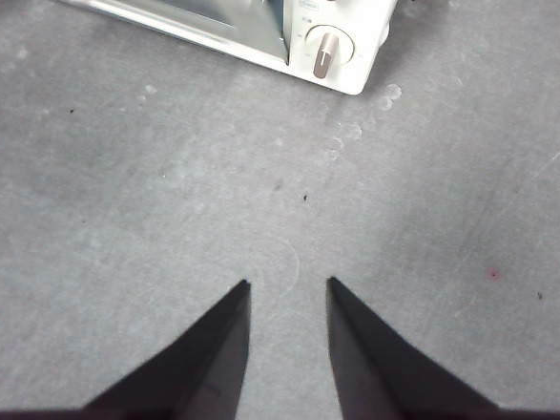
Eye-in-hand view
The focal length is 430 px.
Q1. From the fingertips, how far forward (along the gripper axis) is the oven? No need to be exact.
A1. Something like 217 millimetres.

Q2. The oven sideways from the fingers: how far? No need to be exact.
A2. Estimate: 16 millimetres right.

